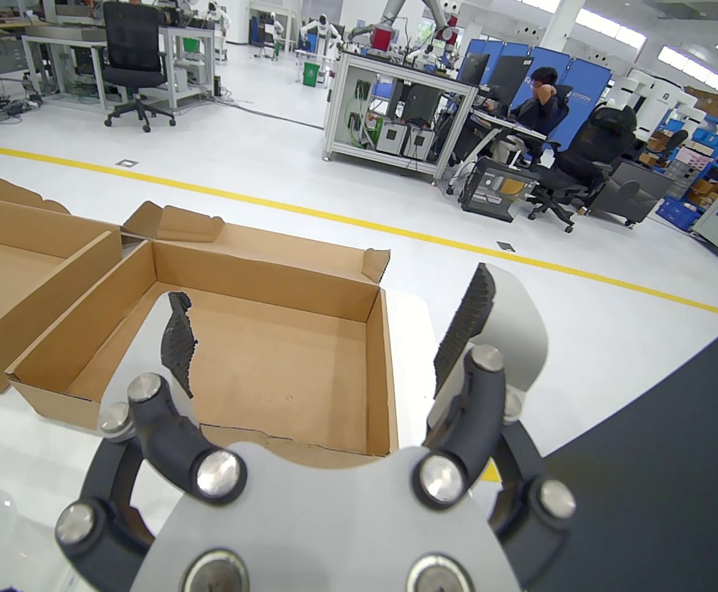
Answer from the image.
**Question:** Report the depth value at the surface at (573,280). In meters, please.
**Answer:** approximately 2.11 metres

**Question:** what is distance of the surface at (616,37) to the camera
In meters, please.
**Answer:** approximately 4.93 metres

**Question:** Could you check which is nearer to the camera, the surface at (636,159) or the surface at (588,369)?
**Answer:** the surface at (588,369)

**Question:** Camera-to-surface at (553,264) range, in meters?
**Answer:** approximately 2.21 metres

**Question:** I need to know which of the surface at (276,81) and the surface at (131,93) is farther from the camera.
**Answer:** the surface at (276,81)

